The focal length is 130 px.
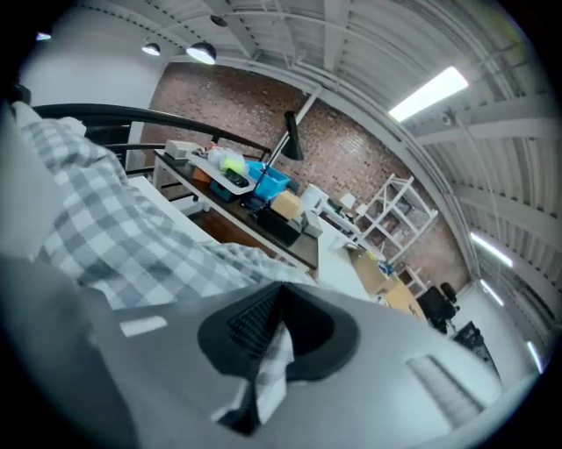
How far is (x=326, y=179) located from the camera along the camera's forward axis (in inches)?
99.53

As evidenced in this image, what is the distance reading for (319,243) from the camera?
2.587 feet

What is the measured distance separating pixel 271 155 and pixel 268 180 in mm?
1911

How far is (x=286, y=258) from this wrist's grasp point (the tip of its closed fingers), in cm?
53.7

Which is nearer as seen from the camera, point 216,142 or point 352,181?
point 216,142

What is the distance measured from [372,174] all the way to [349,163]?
526 mm

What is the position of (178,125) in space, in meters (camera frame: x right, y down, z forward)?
(-0.754, -0.670, 0.689)

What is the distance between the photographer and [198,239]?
358 millimetres

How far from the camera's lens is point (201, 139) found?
278.3 centimetres

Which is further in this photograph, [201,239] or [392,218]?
[392,218]

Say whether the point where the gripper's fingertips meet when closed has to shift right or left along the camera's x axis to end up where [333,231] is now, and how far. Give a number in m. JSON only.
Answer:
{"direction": "right", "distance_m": 0.444}

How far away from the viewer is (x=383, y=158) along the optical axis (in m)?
2.119

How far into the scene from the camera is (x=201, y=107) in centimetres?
251.1

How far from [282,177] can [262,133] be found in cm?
198.3

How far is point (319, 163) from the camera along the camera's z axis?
8.060 feet

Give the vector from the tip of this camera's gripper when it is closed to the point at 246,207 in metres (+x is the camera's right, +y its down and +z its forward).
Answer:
(-0.181, -0.110, 0.555)

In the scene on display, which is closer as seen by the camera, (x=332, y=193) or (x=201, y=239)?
(x=201, y=239)

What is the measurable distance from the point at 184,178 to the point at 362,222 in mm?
3013

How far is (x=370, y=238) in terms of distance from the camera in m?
2.684

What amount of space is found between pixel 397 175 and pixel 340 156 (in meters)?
1.284

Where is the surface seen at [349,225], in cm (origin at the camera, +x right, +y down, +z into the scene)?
(104.2, 11.6, 193.6)

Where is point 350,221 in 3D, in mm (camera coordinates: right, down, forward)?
(1164, 52, 2132)

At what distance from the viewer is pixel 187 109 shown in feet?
8.491

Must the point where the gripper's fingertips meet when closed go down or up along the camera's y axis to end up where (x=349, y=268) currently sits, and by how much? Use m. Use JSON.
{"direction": "down", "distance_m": 0.257}

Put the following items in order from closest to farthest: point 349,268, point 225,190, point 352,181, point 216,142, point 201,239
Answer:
point 201,239 → point 225,190 → point 349,268 → point 216,142 → point 352,181

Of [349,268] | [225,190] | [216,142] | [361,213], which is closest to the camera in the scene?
[225,190]

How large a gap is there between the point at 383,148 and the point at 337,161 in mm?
993
